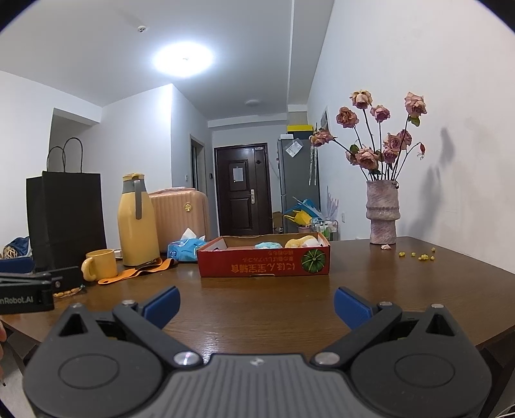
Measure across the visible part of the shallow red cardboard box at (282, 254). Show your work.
Real size ≈ 33.2 cm
Endpoints: (196, 257), (330, 253)
Size in pixels = sqrt((330 - 196)^2 + (257 - 253)^2) = 134 px
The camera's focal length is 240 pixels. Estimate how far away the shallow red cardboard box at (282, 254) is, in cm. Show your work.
Distance = focal length * real size / size in pixels = 240 * 33.2 / 134 = 59.5 cm
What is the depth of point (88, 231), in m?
0.620
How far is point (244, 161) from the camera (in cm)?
511.7
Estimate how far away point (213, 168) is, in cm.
512.8
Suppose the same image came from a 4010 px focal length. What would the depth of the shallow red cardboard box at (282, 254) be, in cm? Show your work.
Distance = focal length * real size / size in pixels = 4010 * 33.2 / 134 = 993.5 cm
